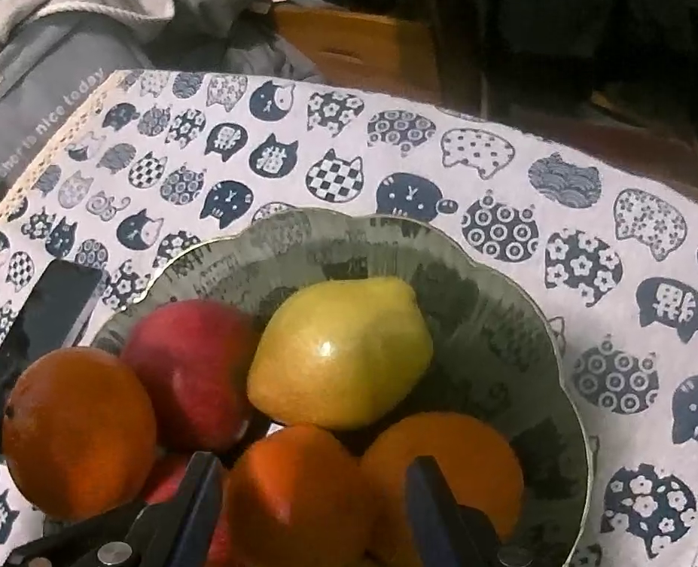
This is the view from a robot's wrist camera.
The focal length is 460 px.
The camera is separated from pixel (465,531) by 79mm.
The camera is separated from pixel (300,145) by 304mm.
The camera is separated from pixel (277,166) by 306mm.
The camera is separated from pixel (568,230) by 220mm.
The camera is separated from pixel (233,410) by 189mm.
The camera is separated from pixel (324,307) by 187mm.
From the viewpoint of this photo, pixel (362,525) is 125mm away.
